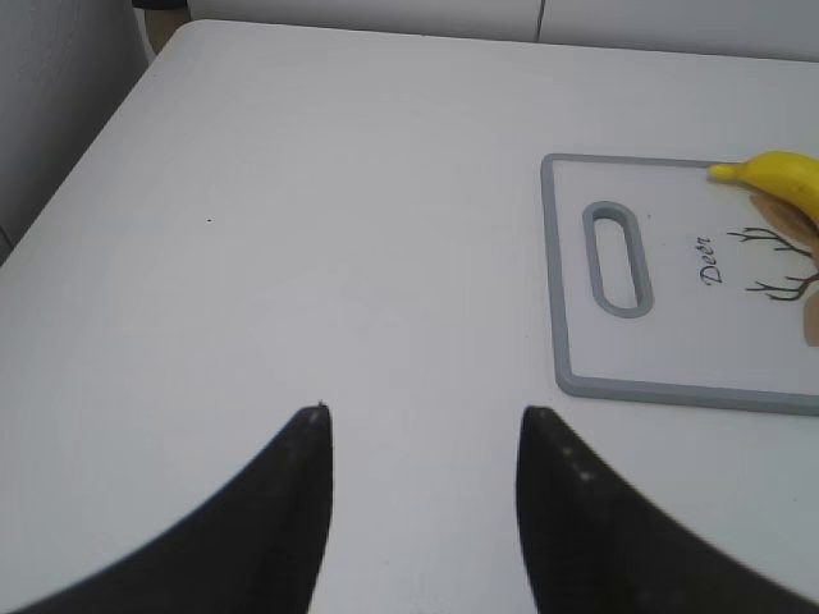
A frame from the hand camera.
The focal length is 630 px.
Planning a pinch grasp: is the handle narrower than the 2.6 inches finger gap? Answer yes or no.
=> yes
